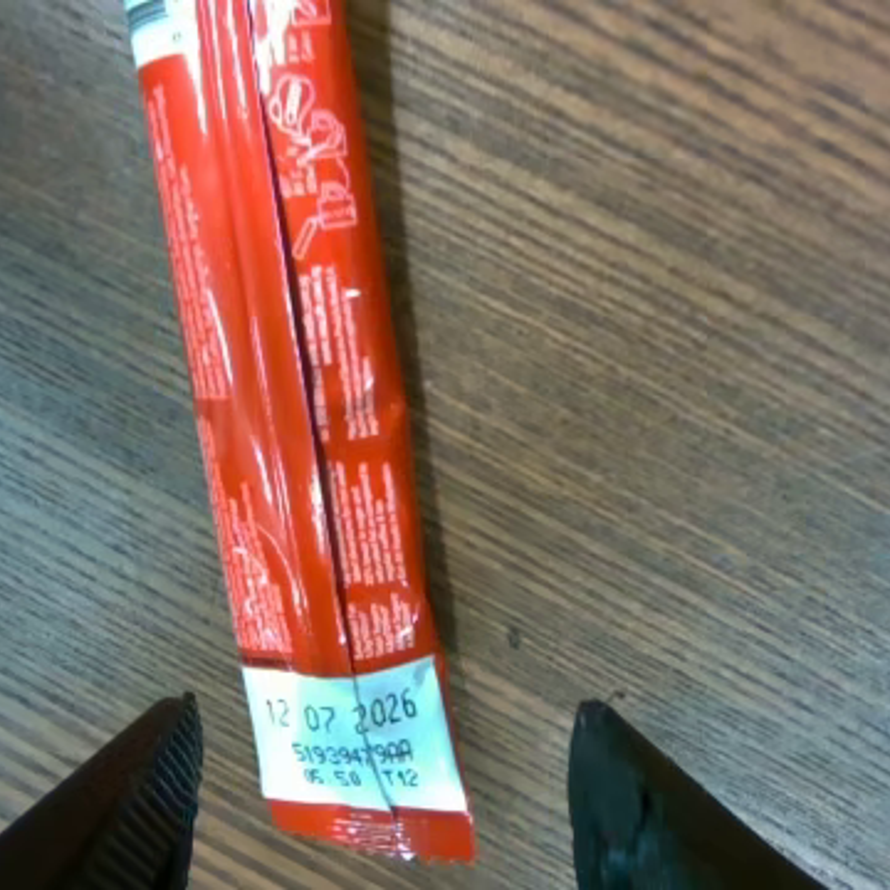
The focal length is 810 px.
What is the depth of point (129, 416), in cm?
12.1
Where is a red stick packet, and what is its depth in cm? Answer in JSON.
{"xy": [245, 63], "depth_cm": 9.7}
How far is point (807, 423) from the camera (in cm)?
10.6
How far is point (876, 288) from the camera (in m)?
0.101
